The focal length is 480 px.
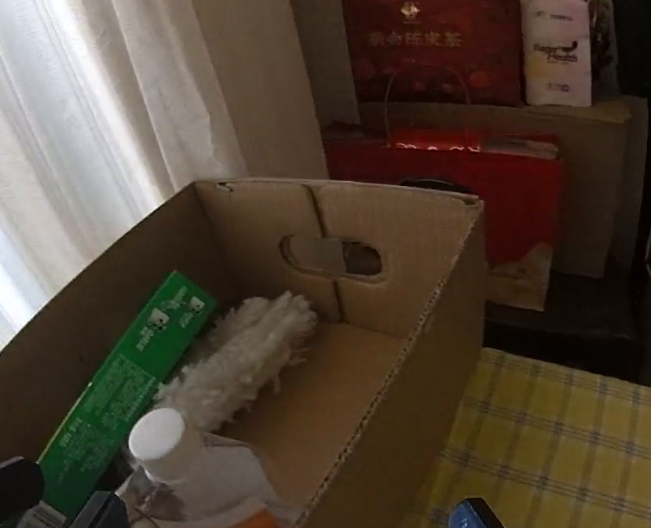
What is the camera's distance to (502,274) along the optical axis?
25.02 inches

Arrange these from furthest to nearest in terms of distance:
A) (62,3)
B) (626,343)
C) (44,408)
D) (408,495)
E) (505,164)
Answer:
1. (626,343)
2. (505,164)
3. (62,3)
4. (44,408)
5. (408,495)

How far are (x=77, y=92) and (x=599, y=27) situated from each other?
0.733 m

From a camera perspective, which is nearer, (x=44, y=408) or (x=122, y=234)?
(x=44, y=408)

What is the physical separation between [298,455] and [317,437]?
2.0 cm

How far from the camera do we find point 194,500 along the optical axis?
193mm

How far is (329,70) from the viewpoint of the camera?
24.90 inches

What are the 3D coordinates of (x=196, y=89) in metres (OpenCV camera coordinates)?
(-0.094, -0.138, 0.344)

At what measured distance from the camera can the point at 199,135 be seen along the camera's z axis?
37.6 centimetres

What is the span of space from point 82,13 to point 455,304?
1.286ft

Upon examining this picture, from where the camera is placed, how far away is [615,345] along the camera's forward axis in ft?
1.955

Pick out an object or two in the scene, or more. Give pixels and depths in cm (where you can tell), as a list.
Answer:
- green carton (121,397): 29.8 cm
- clear bottle (207,483)
- cardboard box (380,397): 18.1 cm

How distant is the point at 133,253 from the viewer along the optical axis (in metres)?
0.367

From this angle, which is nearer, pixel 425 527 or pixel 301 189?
pixel 425 527

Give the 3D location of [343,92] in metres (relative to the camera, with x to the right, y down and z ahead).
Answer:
(0.028, -0.244, 0.650)

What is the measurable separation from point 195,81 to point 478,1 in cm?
38.8

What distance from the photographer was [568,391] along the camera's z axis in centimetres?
32.8

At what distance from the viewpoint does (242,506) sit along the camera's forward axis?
20.3 centimetres
